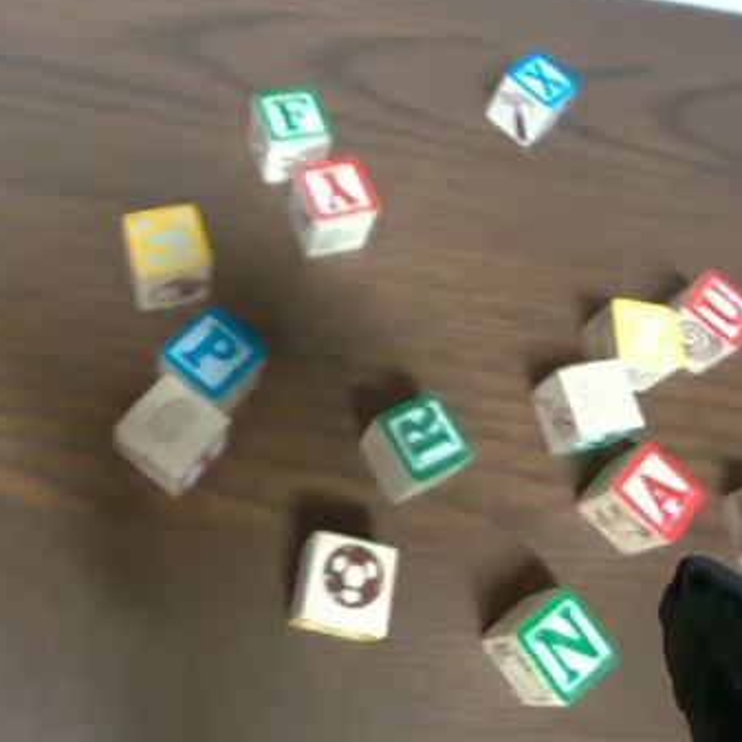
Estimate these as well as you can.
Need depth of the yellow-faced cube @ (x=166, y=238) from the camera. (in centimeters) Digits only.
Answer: 29.1
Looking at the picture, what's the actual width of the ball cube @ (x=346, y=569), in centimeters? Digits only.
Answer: 3.3
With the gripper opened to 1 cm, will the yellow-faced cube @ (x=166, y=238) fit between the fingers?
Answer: No.
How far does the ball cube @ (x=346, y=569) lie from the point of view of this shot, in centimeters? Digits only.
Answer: 24.6
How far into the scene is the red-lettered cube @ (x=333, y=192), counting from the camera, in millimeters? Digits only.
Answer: 316
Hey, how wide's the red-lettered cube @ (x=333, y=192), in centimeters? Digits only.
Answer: 3.9
